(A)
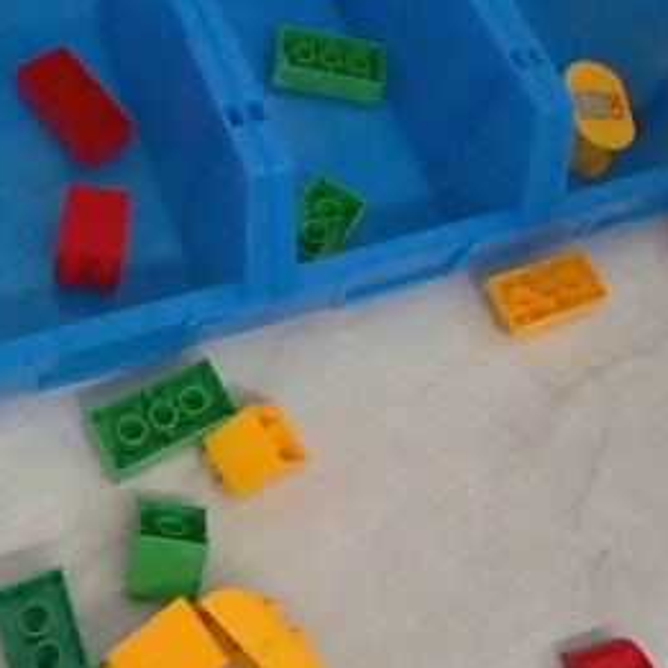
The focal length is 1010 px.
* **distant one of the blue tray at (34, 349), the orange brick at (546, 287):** the orange brick
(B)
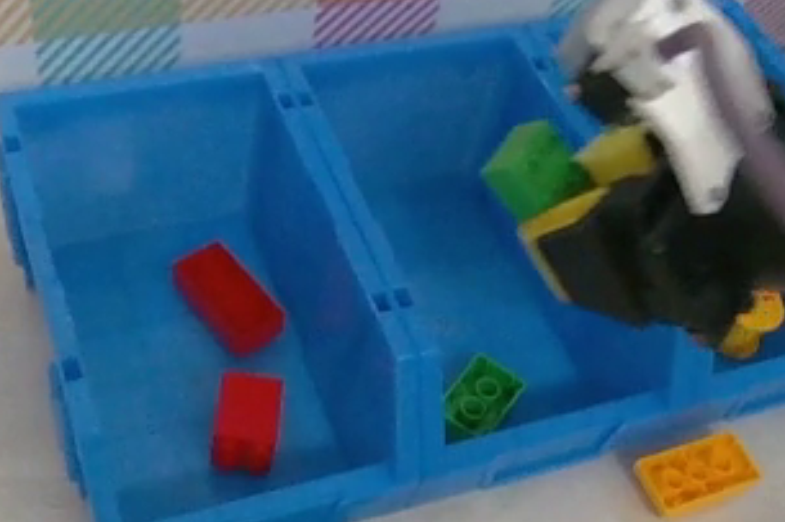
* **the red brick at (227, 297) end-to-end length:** 7.2 cm
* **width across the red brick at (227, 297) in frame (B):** 3.7 cm
